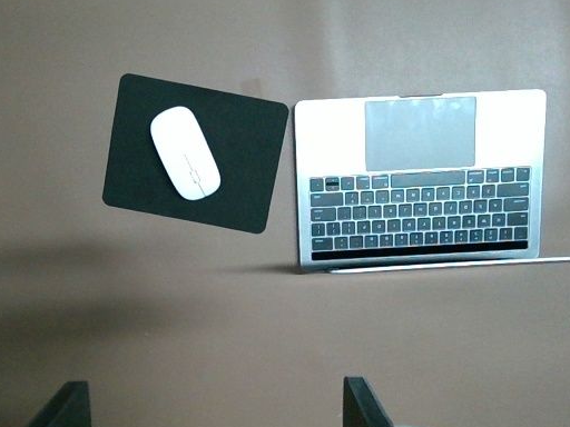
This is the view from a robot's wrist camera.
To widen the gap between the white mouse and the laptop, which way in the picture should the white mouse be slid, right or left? left
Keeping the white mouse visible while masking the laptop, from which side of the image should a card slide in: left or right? right
